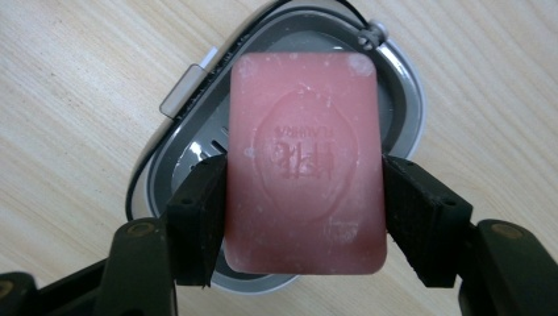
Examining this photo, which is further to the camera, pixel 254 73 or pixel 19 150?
pixel 19 150

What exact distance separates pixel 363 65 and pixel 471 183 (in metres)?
0.134

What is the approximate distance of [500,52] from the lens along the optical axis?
160 millimetres

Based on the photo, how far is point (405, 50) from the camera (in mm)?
158

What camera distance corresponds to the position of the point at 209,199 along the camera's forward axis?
7.5cm

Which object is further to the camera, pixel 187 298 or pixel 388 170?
pixel 187 298

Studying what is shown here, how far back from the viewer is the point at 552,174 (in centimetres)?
17.6

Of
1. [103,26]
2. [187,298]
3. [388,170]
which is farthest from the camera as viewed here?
[187,298]

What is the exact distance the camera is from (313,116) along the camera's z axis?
8.8cm

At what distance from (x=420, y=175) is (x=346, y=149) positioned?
0.87 inches

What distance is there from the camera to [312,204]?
8.6 cm

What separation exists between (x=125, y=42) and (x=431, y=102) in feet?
0.568

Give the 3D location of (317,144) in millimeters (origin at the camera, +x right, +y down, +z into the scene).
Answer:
(12, -4, 87)

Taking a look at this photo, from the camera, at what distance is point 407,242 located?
80 mm

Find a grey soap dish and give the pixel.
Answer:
(402, 91)

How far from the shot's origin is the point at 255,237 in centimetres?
8.7

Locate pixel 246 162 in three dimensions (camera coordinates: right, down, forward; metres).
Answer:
(-0.010, 0.002, 0.088)
